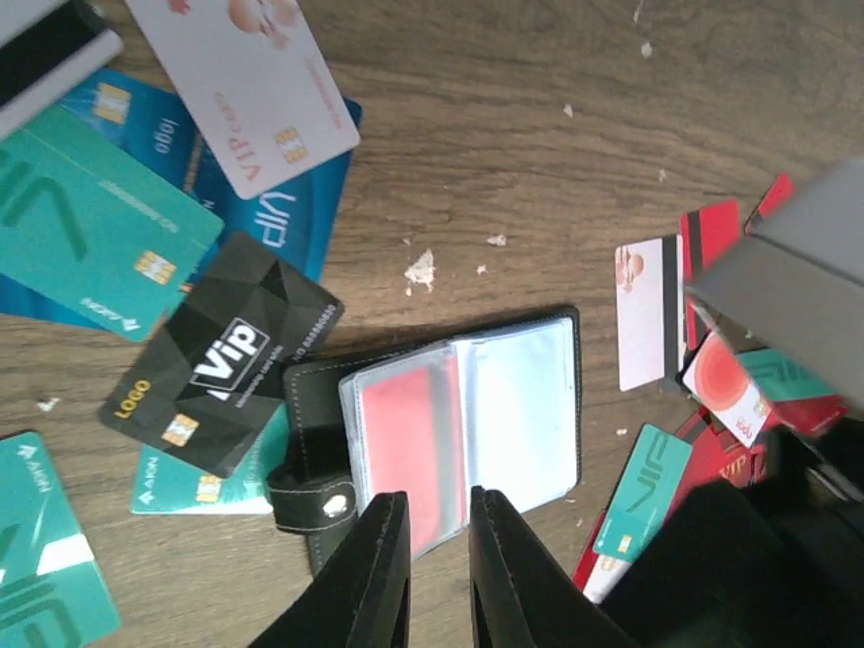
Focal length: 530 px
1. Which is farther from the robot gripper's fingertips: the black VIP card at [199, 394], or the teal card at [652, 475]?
the teal card
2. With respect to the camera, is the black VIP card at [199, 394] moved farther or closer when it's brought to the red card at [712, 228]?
farther
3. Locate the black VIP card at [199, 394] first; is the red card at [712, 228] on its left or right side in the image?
right
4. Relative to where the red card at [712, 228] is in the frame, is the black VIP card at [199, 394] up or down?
down
